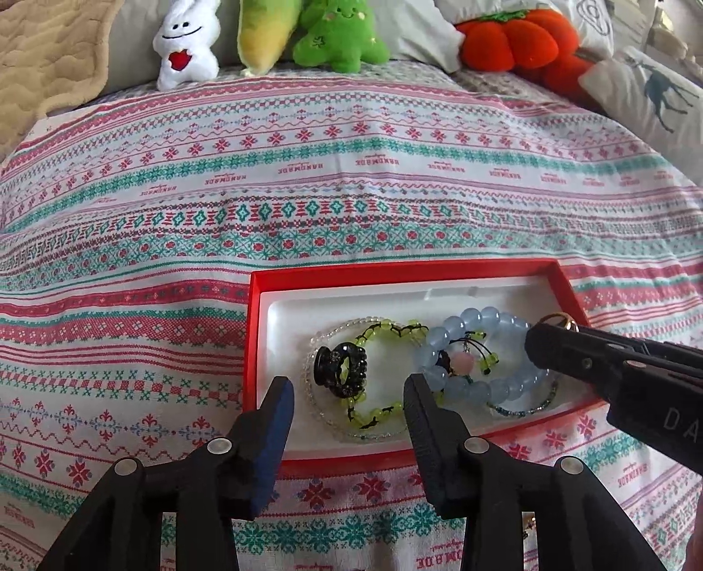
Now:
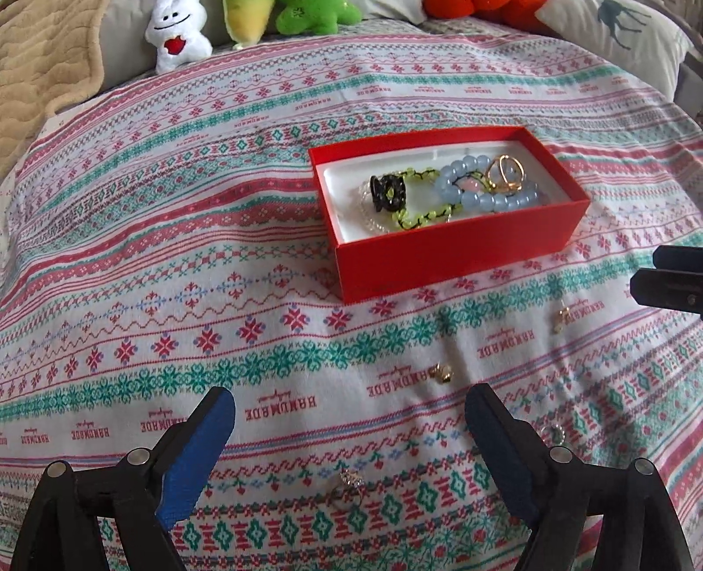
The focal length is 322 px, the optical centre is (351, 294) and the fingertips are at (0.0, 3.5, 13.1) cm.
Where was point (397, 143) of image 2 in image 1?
[376, 275]
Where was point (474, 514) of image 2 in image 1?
out of view
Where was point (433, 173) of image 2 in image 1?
[418, 331]
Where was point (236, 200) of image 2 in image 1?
[174, 301]
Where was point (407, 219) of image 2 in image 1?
[361, 409]
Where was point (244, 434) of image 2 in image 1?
out of view
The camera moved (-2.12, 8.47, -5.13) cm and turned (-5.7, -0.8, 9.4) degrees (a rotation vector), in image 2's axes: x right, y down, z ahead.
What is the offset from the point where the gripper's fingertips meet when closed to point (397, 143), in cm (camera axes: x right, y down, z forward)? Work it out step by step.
Same point in image 1: (376, 275)
Lens distortion: too large to triangulate
Depth ≈ 22.3 cm
Right of the camera ≈ 3.5 cm
Down from the camera ≈ -11.5 cm
Offset = (right, down, depth) - fingertips = (3.5, -11.5, 22.3) - (0.0, 3.5, 13.1) = (3.5, -15.0, 9.2) cm
Would closing now pinch that exact spot? no
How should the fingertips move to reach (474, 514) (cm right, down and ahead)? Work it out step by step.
Same point in image 1: out of view, so can't triangulate
Depth ≈ 13.3 cm
Right of the camera ≈ 6.5 cm
Down from the camera ≈ 11.7 cm
Offset = (right, down, depth) - fingertips = (6.5, 11.7, 13.3) - (0.0, 3.5, 13.1) = (6.5, 8.2, 0.2) cm
Would closing now pinch that exact spot? no
